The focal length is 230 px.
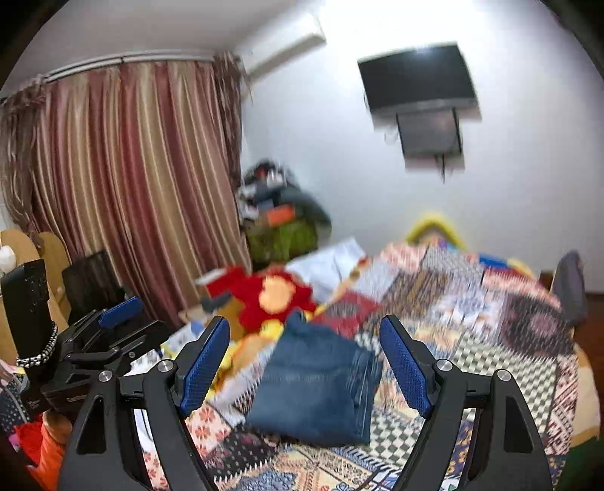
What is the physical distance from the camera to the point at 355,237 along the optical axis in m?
1.896

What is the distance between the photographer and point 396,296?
69.3 cm

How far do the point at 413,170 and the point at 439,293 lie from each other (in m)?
1.076

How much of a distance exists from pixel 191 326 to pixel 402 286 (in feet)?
3.066

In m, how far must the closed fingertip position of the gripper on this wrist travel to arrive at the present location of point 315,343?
0.370

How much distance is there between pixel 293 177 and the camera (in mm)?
2015

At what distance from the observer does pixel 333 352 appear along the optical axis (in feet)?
1.405

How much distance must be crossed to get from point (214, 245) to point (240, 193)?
56.4cm

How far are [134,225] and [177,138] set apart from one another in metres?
0.807

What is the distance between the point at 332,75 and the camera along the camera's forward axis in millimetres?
1403

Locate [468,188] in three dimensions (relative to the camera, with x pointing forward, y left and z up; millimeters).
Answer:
(1187, -1051, 429)

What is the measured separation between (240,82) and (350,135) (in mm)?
1441

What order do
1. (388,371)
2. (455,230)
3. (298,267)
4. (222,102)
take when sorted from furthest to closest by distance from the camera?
(222,102), (455,230), (298,267), (388,371)

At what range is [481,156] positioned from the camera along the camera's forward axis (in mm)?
1043

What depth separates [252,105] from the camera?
1.983 meters

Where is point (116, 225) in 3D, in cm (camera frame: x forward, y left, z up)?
(132.2, 142.7, 22.0)

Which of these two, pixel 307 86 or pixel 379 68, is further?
pixel 307 86

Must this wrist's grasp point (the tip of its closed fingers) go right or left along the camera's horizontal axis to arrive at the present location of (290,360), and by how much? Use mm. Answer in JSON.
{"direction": "left", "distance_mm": 33}

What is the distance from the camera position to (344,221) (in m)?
1.897

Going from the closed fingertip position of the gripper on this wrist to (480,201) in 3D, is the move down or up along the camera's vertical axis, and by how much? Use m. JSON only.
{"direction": "up", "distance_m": 0.378}

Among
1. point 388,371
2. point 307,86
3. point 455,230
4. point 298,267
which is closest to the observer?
point 388,371

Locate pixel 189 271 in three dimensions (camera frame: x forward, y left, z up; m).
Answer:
(1.662, 0.910, -0.130)

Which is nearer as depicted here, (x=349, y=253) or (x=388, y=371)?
(x=388, y=371)

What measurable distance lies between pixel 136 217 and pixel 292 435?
69.01 inches

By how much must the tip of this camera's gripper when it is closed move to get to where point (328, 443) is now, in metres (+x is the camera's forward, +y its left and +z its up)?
(0.150, -0.035, -0.263)

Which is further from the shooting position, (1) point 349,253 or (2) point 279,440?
(1) point 349,253

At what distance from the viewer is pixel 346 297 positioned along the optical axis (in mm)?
747
